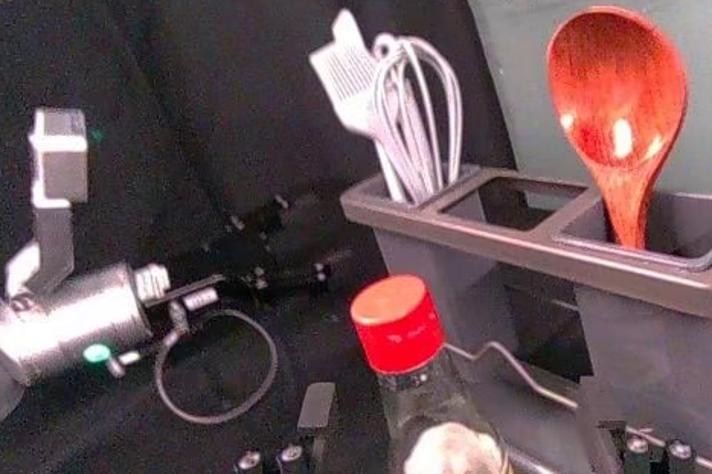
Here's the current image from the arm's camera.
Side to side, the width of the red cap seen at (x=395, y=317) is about 2.8 cm.
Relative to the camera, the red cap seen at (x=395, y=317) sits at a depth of 20.5 cm.
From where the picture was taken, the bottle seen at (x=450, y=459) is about 21.9 cm away.
